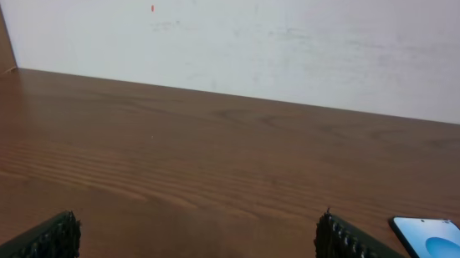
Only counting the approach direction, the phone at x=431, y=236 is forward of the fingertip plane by 0.147 metres.
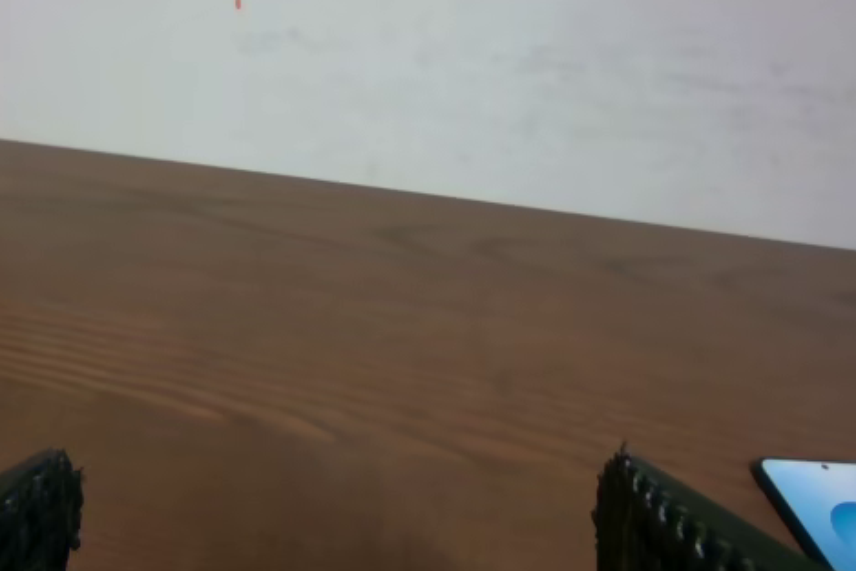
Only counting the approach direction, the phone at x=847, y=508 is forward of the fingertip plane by 0.144 metres.
